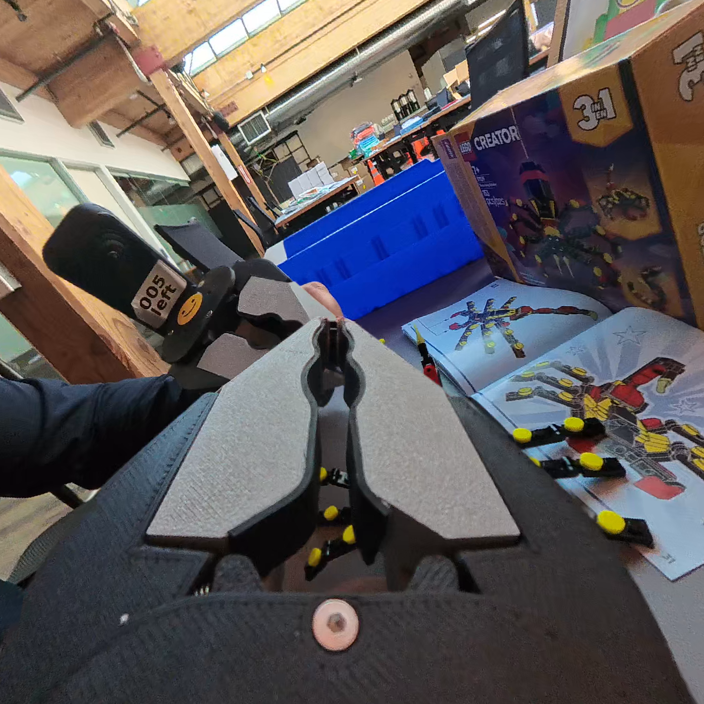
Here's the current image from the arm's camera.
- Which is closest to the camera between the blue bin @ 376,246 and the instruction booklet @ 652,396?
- The instruction booklet
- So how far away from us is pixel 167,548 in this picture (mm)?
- 60 mm
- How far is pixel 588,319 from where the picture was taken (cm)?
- 25.3 cm
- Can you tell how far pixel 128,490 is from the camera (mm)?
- 69 mm
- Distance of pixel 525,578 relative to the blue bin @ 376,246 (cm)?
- 39.1 cm
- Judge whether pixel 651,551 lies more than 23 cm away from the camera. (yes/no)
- No
